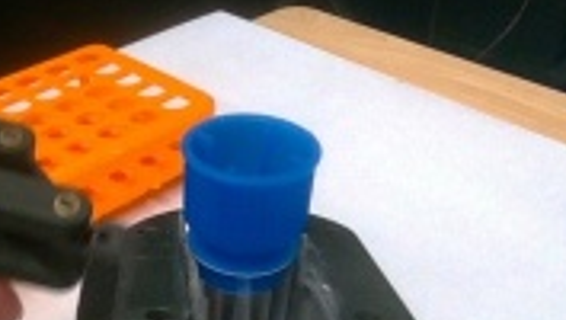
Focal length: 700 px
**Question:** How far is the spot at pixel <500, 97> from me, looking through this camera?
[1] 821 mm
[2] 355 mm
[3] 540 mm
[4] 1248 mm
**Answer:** 3

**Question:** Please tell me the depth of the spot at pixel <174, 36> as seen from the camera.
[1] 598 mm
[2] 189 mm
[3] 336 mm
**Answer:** 1

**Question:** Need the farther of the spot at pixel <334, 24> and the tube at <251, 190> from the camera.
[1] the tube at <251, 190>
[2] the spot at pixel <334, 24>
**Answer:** 2

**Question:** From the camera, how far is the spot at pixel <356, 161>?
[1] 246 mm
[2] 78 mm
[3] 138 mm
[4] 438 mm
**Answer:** 4

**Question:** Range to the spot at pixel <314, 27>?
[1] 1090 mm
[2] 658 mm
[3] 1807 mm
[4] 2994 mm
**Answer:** 2

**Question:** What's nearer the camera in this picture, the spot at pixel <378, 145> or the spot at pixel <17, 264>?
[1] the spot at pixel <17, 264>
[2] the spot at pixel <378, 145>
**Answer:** 1

